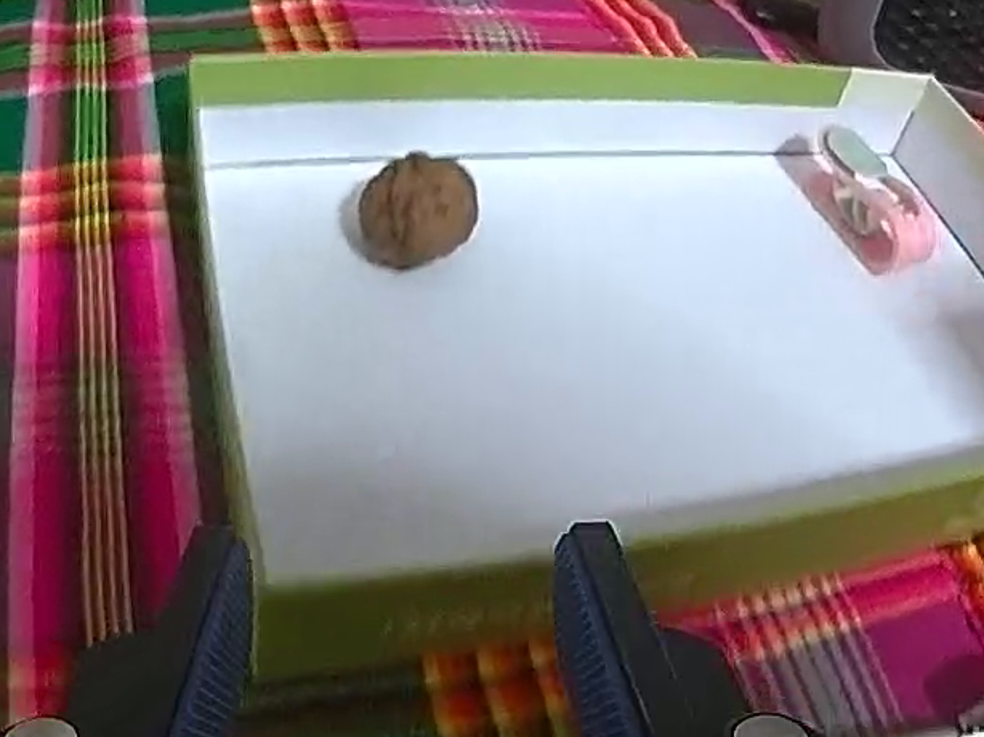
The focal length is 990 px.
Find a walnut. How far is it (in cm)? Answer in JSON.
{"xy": [414, 213], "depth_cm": 22.7}
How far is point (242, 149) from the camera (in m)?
0.258
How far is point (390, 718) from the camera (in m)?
0.165
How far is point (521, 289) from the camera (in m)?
0.244
